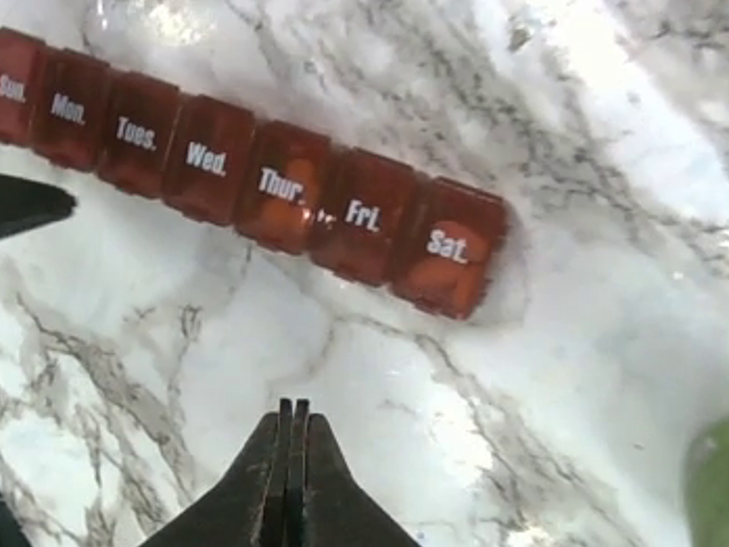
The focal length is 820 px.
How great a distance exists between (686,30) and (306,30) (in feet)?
0.395

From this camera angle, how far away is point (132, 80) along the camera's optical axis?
280 mm

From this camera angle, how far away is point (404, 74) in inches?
10.84

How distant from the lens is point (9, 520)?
1.118 ft

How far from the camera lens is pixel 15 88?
0.963ft

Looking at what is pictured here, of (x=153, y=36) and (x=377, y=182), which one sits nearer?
(x=377, y=182)

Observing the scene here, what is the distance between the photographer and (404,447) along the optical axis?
28.4 centimetres

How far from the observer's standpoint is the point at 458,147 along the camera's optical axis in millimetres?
272

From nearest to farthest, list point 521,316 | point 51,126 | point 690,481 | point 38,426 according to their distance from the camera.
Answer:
point 690,481
point 521,316
point 51,126
point 38,426

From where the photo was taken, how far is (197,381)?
30.7 centimetres

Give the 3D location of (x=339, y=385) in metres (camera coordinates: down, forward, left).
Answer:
(0.040, 0.289, 0.009)

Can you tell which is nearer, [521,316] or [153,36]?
[521,316]

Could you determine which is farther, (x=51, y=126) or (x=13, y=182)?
(x=51, y=126)

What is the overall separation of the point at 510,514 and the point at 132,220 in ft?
0.573

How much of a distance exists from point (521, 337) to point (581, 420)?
3.3 centimetres

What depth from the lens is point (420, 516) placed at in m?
0.284

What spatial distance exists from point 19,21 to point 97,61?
0.059 meters

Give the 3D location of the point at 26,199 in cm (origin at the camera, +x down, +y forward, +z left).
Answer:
(-2.3, 24.7, 10.3)

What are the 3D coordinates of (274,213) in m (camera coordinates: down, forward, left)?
(-0.019, 0.267, 0.029)

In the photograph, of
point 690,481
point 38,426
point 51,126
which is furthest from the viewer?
point 38,426

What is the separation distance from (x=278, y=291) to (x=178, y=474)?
0.085 meters

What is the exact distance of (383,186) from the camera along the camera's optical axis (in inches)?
10.05

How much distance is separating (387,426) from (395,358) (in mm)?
25
